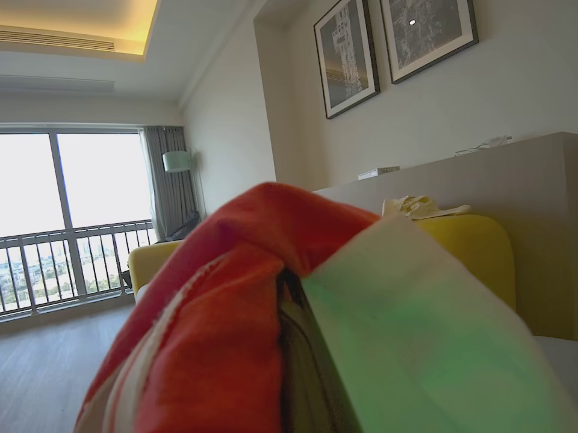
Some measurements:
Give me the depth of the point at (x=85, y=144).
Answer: 3.03 metres.
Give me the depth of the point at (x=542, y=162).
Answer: 0.86 metres.
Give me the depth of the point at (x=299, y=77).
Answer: 2.14 metres.
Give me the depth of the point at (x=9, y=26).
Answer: 1.98 metres.
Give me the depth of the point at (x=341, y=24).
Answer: 1.79 metres.
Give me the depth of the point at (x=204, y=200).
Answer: 3.22 metres.
